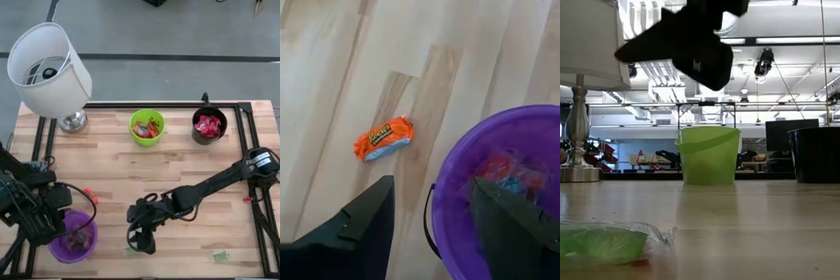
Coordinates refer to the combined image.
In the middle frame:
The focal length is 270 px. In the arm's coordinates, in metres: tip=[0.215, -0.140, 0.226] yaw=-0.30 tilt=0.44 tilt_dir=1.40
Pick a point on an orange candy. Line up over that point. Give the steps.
Orange candy: pixel (383, 139)
Going straight down, the gripper lands at: (428, 172)
Error right in the image ≈ -0.055 m
Error up in the image ≈ 0.040 m
Image right, in the arm's axes = (cos(yaw), sin(yaw)) = (cos(-0.30), sin(-0.30)) = (0.955, -0.296)
Image up, in the arm's axes = (-sin(yaw), cos(yaw)) = (0.296, 0.955)
Move = error right * image right + error up * image up = -0.055 * (0.955, -0.296) + 0.040 * (0.296, 0.955) = (-0.041, 0.054) m
New position = tip + move = (0.215, -0.140) + (-0.041, 0.054) = (0.174, -0.086) m
Length of the move = sqrt((-0.041)^2 + 0.054^2) = 0.068 m
Lined up already (within 0.02 m)? 0.068 >= 0.02, so no
